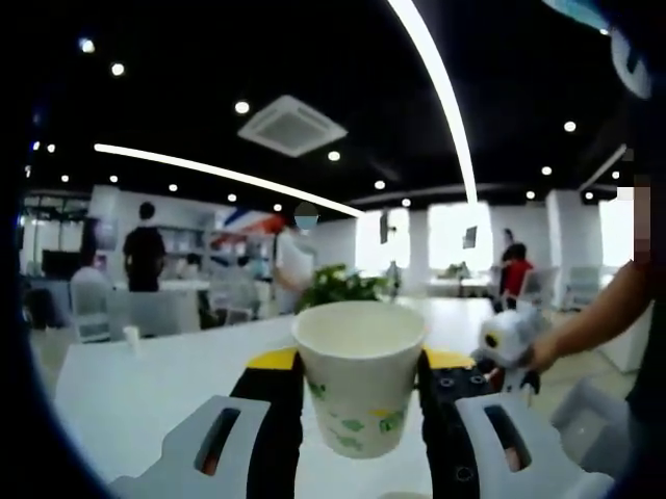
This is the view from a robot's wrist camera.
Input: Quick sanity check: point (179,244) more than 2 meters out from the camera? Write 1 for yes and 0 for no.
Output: 1
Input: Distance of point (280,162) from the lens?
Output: 3.66 meters
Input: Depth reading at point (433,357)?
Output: 0.09 meters
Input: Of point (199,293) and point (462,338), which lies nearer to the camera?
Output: point (462,338)
